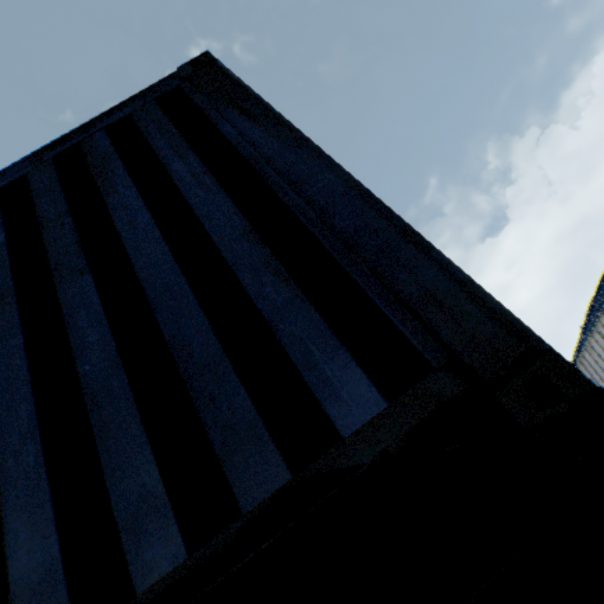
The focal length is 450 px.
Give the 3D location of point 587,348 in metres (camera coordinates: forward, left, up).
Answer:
(42.89, -28.32, -4.54)

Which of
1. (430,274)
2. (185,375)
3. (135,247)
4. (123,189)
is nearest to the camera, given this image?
(430,274)

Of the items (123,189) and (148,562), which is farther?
(123,189)

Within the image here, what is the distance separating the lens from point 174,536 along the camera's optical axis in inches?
54.7

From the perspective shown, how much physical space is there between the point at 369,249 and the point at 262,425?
75 centimetres

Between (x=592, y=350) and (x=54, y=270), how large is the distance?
49913mm

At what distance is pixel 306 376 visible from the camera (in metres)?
1.52

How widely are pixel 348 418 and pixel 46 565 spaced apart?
3.37ft

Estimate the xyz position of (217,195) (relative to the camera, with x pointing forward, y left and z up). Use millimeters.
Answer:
(2152, 405, 520)

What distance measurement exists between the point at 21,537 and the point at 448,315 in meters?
1.56

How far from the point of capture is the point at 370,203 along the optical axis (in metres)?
1.82

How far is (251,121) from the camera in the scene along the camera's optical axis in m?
2.37

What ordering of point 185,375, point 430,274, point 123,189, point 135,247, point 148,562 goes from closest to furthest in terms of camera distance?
point 148,562 < point 430,274 < point 185,375 < point 135,247 < point 123,189

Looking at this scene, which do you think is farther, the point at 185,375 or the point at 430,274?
the point at 185,375

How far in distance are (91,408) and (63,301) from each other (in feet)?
1.99

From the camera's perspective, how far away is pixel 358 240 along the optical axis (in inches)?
68.4

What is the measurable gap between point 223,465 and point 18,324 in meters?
1.26

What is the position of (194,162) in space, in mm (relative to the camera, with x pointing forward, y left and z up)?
(2351, 568, 746)

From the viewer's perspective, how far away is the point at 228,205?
2.09 metres

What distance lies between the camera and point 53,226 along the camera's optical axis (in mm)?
2401

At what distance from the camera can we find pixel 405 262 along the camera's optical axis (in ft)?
5.31

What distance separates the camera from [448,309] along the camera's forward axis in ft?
4.83
